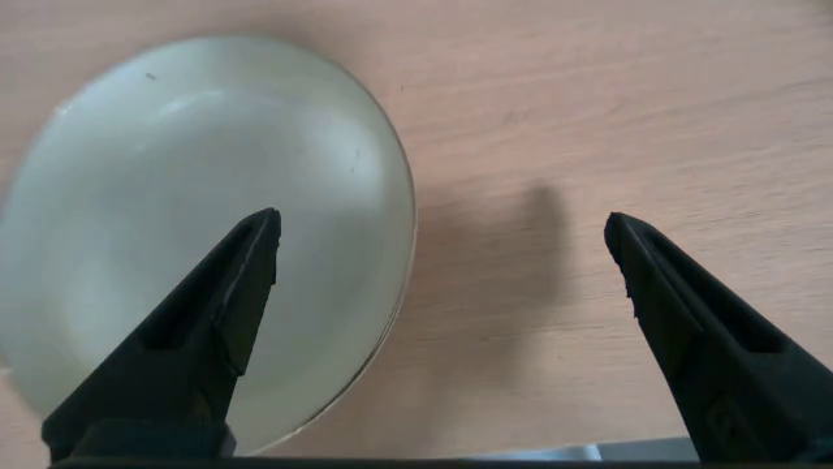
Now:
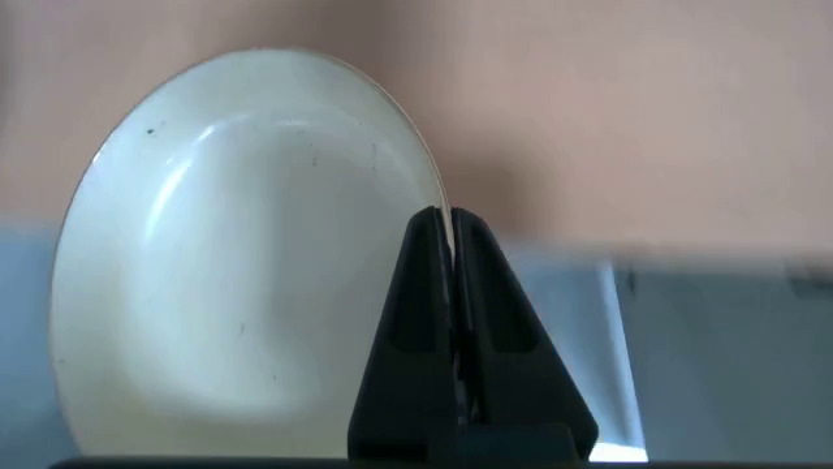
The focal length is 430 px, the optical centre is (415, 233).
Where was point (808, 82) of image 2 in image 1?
[758, 228]
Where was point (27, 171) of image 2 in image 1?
out of view
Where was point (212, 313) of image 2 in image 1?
out of view
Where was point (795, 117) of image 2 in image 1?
[758, 267]
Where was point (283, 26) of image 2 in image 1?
[176, 206]
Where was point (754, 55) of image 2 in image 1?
[700, 203]
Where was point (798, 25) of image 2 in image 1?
[731, 170]
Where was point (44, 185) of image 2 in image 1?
out of view
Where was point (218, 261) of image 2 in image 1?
out of view
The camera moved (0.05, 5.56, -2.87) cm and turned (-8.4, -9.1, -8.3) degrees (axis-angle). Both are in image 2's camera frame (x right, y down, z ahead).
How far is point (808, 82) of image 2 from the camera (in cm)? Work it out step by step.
Same point in image 1: (758, 228)
Lens distortion: small
Without the rotation = (758, 228) rotated by (8.4, 9.1, 8.3) degrees = (890, 222)
Disparity in y = 222 - 82 = 140 px
Pixels from centre = 222 - 233 = -11 px
Depth = (focal length · move down - pixels from centre · move ahead) / disparity = (430 · 5.56 - (-11) · (-2.87)) / 140 = (2390.8 - 31.57) / 140 = 2359.23 / 140 = 16.9 cm
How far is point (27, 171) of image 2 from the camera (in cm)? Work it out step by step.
Same point in image 1: out of view, so can't triangulate
Depth by eye ≈ 24.0 cm
